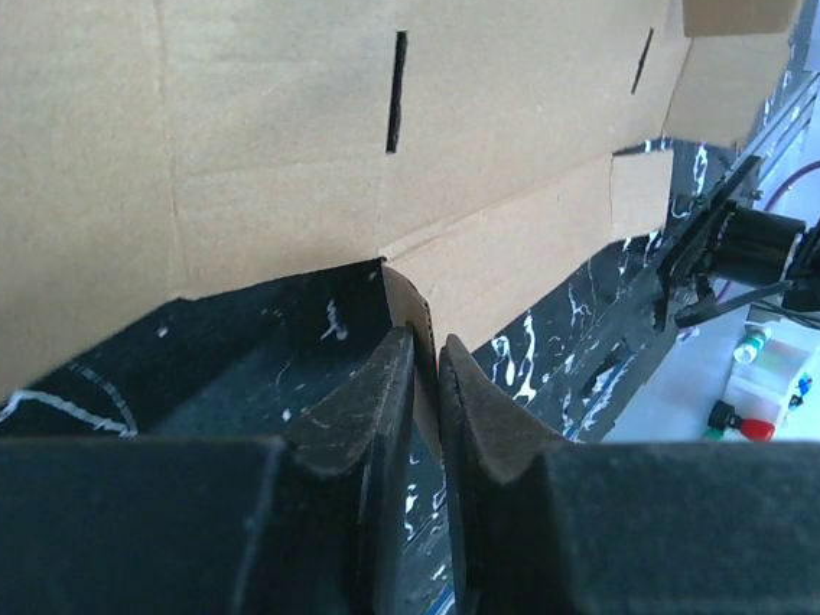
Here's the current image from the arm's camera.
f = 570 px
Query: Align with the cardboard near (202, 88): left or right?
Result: left
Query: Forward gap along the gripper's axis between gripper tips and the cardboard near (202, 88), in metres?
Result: 0.025 m
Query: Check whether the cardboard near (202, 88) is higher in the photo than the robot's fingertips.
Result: yes
